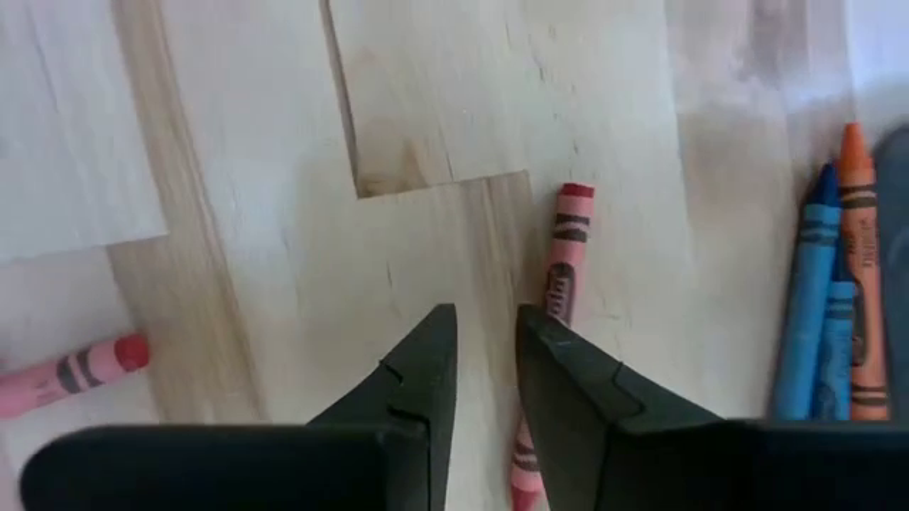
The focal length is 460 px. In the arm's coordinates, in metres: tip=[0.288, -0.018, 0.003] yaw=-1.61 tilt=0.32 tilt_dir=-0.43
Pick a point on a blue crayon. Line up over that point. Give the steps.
Blue crayon: at (818, 229)
Going straight down, the gripper lands at: (486, 323)
Offset right in the image ≈ 0.094 m
Offset up in the image ≈ 0.024 m
Image right, in the arm's axes = (cos(yaw), sin(yaw)) = (cos(-1.61), sin(-1.61)) = (-0.039, -0.999)
Image up, in the arm's axes = (-sin(yaw), cos(yaw)) = (0.999, -0.039)
Move = offset right * image right + offset up * image up = 0.094 * (-0.039, -0.999) + 0.024 * (0.999, -0.039) = (0.020, -0.095) m
New position = tip + move = (0.288, -0.018) + (0.020, -0.095) = (0.308, -0.113) m
Distance to move = sqrt(0.020^2 + (-0.095)^2) = 0.097 m
Lined up to begin with (within 0.02 m)? 0.097 >= 0.02, so no
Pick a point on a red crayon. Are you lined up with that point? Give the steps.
Red crayon: at (43, 383)
Going straight down, the gripper lands at: (486, 323)
Offset right in the image ≈ -0.099 m
Offset up in the image ≈ -0.009 m
Image right, in the arm's axes = (cos(yaw), sin(yaw)) = (cos(-1.61), sin(-1.61)) = (-0.039, -0.999)
Image up, in the arm's axes = (-sin(yaw), cos(yaw)) = (0.999, -0.039)
Move = offset right * image right + offset up * image up = -0.099 * (-0.039, -0.999) + (-0.009) * (0.999, -0.039) = (-0.005, 0.099) m
New position = tip + move = (0.288, -0.018) + (-0.005, 0.099) = (0.283, 0.081) m
Distance to move = sqrt((-0.005)^2 + 0.099^2) = 0.099 m
Lined up (within 0.02 m)? 0.099 >= 0.02, so no
